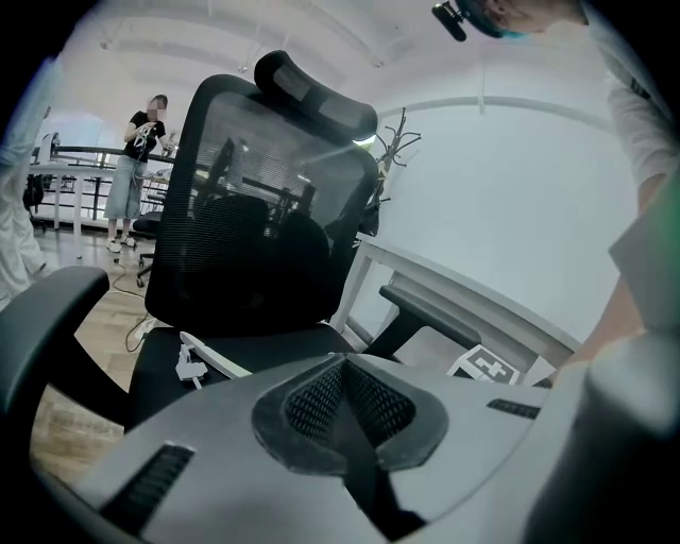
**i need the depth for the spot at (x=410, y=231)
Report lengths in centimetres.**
106.7

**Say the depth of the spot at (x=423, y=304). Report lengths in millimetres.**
333

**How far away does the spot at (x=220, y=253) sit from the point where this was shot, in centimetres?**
26.3

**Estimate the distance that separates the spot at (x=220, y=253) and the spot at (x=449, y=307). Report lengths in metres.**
0.568

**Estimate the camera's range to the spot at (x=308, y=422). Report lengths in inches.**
2.5

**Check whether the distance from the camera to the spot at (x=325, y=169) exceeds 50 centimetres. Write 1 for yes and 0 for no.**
0

